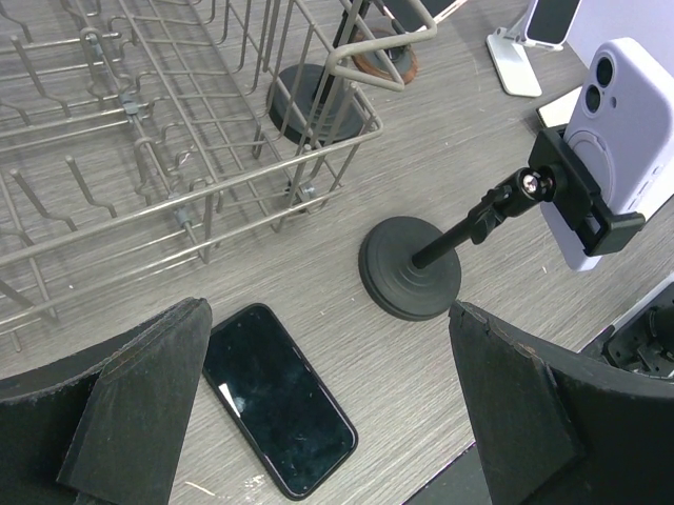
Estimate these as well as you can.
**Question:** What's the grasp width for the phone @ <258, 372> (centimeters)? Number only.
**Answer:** 7.4

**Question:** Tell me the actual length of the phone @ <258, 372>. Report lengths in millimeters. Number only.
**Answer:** 150

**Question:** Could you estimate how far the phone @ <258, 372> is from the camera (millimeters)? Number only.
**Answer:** 338

